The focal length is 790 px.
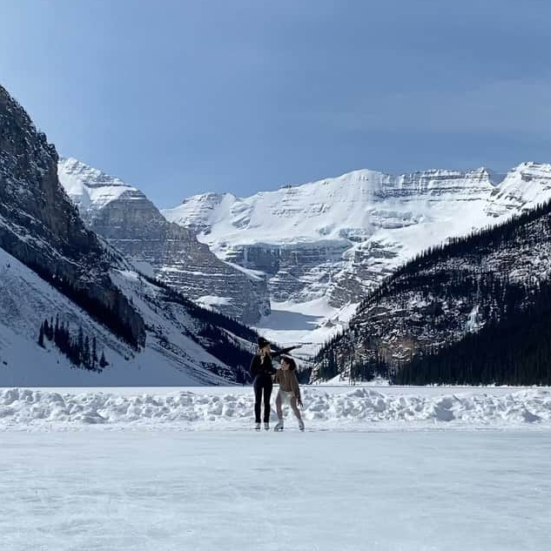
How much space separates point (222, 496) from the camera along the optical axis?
1095cm

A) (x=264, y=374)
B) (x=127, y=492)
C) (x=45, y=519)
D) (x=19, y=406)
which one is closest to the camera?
(x=45, y=519)

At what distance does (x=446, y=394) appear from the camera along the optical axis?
96.5 feet

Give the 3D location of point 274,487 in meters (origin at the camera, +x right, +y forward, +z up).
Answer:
(-0.01, 11.74, -3.14)

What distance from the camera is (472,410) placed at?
1056 inches

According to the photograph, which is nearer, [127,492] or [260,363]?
[127,492]

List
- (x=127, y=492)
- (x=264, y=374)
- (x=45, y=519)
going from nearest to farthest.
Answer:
(x=45, y=519) → (x=127, y=492) → (x=264, y=374)

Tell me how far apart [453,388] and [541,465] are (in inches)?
1731

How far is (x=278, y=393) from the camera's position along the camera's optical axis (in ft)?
76.7

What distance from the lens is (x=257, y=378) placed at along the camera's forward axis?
22.3 metres

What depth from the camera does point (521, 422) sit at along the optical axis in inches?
1015

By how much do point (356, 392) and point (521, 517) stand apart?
1995cm

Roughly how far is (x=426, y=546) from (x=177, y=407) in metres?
19.8

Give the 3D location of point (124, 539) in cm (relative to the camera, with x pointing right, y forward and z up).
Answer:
(-156, 816, -271)

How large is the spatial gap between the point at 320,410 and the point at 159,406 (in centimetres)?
545

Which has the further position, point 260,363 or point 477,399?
point 477,399

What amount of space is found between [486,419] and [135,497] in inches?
694

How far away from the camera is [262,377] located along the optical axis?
72.9ft

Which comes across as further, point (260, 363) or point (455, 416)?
point (455, 416)

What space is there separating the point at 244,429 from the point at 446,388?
29101 mm

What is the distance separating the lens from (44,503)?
33.8 ft

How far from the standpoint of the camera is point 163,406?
2693cm

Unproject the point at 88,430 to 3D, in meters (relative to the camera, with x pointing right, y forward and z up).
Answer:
(-5.39, 22.87, -4.46)
